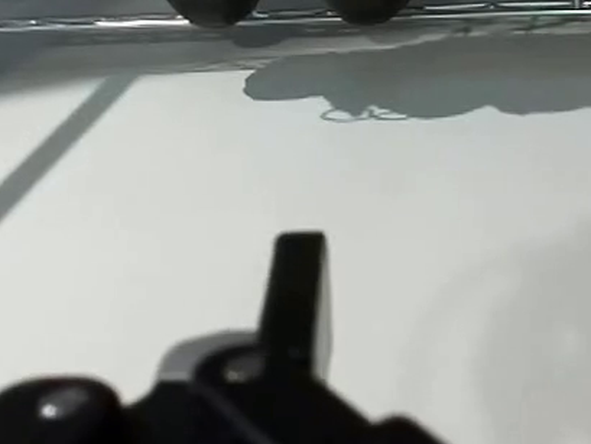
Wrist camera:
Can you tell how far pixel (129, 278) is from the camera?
56.8 cm
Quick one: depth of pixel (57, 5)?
99.4 cm
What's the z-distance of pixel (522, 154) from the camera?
62.8 cm
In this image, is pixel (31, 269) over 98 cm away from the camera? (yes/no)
No
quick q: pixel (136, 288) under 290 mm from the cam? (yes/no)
No
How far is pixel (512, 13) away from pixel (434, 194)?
26.6 cm
